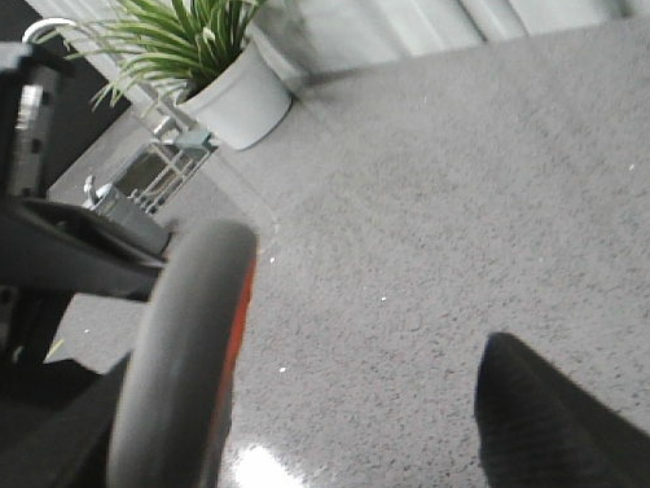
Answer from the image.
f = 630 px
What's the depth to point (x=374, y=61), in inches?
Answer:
37.7 in.
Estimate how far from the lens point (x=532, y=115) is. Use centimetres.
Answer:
60.1 cm.
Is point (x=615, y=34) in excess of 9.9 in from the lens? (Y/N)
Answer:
Y.
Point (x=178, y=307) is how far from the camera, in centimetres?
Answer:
7.9 cm.
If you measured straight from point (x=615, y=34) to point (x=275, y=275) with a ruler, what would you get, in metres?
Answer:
0.428 m.
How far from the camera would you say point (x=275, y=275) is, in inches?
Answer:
28.4 in.
